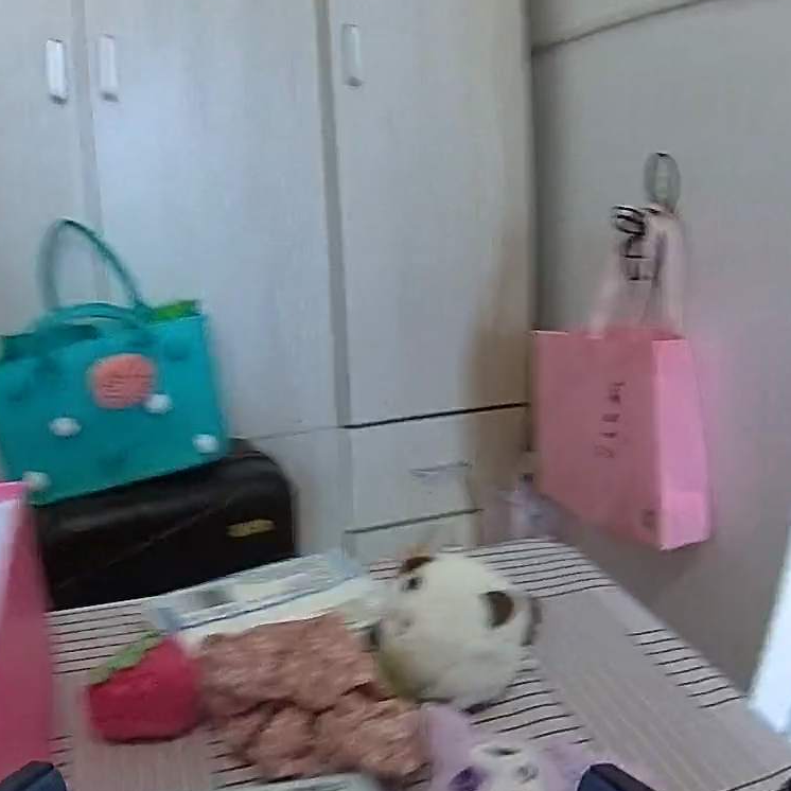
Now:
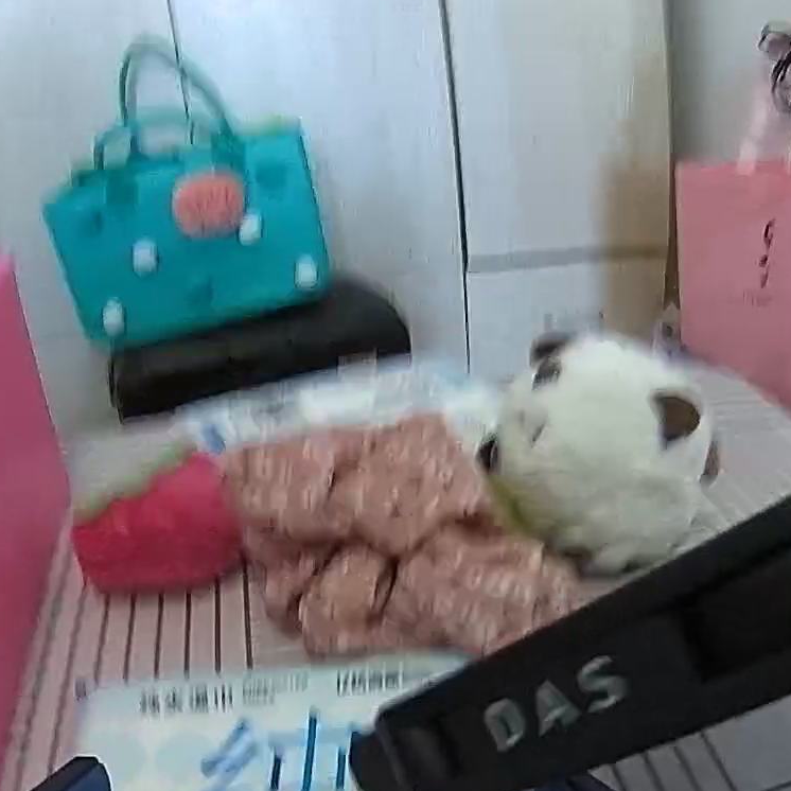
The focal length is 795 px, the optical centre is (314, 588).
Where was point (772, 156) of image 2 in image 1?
[620, 323]
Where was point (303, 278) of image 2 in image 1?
[203, 449]
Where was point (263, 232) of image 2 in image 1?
[169, 408]
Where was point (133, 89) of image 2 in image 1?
[55, 261]
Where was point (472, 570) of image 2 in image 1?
[366, 720]
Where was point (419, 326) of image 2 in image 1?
[301, 483]
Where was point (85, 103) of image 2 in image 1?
[12, 272]
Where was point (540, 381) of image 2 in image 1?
[408, 588]
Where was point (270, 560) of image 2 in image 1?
[230, 715]
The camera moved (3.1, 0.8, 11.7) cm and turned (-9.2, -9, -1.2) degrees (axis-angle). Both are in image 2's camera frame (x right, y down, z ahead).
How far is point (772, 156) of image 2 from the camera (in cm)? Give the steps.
Match in image 1: (620, 323)
Lens distortion: too large to triangulate
Estimated depth ≈ 67.8 cm
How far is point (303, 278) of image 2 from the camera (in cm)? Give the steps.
Match in image 1: (203, 449)
Lens distortion: too large to triangulate
Estimated depth ≈ 83.6 cm
